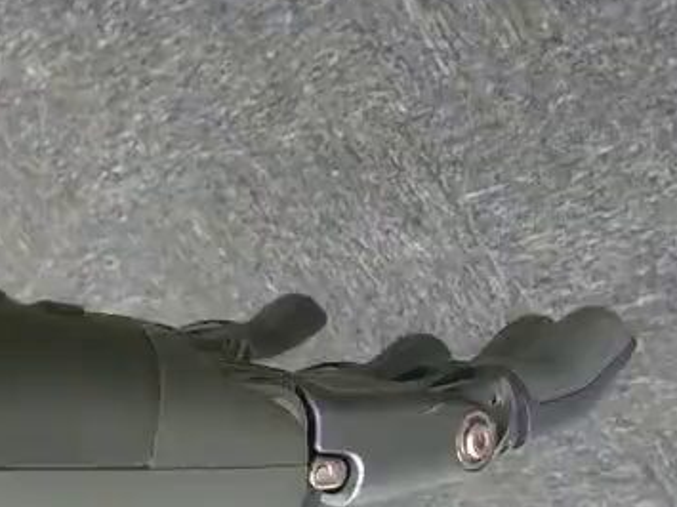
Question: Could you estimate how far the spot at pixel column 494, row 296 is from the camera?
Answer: 0.886 meters

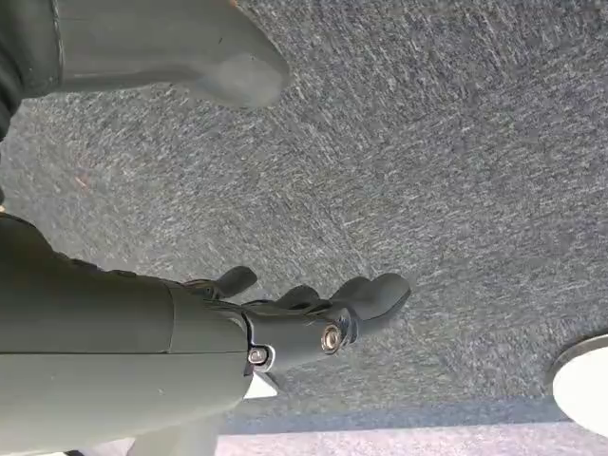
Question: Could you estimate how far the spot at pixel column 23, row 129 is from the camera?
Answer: 0.953 meters

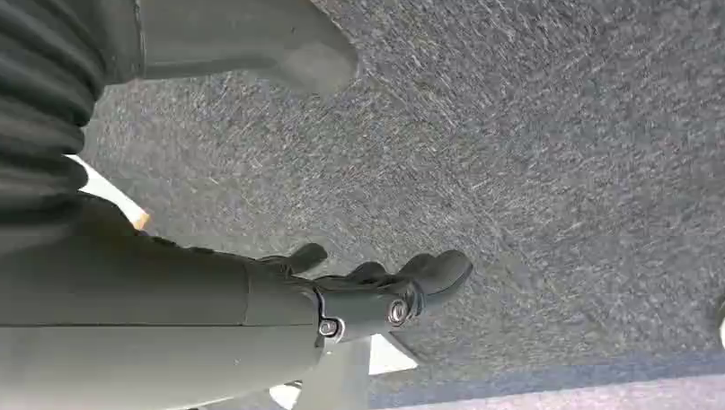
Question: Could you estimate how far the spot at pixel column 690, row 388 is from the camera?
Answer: 0.895 meters

